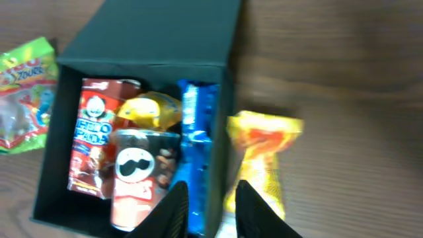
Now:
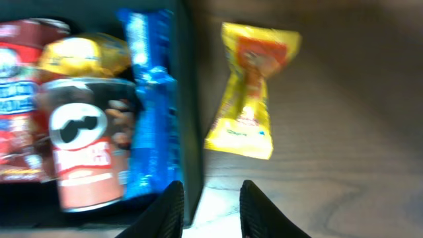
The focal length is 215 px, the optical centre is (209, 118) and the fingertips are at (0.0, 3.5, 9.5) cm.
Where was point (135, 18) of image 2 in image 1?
[191, 89]
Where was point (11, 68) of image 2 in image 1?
[100, 112]
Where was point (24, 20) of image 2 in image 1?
[116, 80]
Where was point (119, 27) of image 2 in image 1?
[177, 88]
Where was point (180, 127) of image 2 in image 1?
[209, 181]
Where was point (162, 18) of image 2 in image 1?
[212, 91]
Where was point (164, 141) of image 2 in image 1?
[195, 190]
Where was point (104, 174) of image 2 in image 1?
[145, 205]
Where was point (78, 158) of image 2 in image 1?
[130, 190]
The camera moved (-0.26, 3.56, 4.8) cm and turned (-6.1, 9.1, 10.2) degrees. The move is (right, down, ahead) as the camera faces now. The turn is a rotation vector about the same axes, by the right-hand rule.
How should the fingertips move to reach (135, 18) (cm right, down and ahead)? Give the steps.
In image 1: (191, 89)
Lens distortion: small
With the camera's turn undone = (191, 89) rotated by (6.1, -9.1, -10.2) degrees = (148, 71)
Parallax in y = 71 − 18 = 53 px
Pixels from centre = 71 − 118 = -47 px
Depth = (focal length × move down − pixels from centre × move ahead) ÷ parallax = (215 × 3.56 − (-47) × 4.8) ÷ 53 = (765.4 − (-225.6)) ÷ 53 = 991 ÷ 53 = 18.7 cm
Right of the camera = (x − centre x) × depth ÷ focal length = (135 − 209) × 18.7 ÷ 215 = -6.4 cm
Down from the camera = (y − centre y) × depth ÷ focal length = (18 − 118) × 18.7 ÷ 215 = -8.7 cm
Offset = (right, down, depth) − fingertips = (-6.4, -8.7, 18.7) − (0.0, 3.5, 9.5) = (-6.4, -12.2, 9.2) cm
Between the fingers? no
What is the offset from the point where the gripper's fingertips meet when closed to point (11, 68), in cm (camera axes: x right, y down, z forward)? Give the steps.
In image 1: (100, 112)
Lens distortion: small
With the camera's turn undone = (100, 112) rotated by (6.1, -9.1, -10.2) degrees = (51, 112)
Parallax in y = 112 − 68 = 44 px
Pixels from centre = 112 − 118 = -6 px
Depth = (focal length × move down − pixels from centre × move ahead) ÷ parallax = (215 × 3.56 − (-6) × 4.8) ÷ 44 = (765.4 − (-28.8)) ÷ 44 = 794.2 ÷ 44 = 18.1 cm
Right of the camera ≈ -16.9 cm
Down from the camera ≈ -4.2 cm
Offset = (right, down, depth) − fingertips = (-16.9, -4.2, 18.1) − (0.0, 3.5, 9.5) = (-16.9, -7.7, 8.6) cm
Between the fingers? no
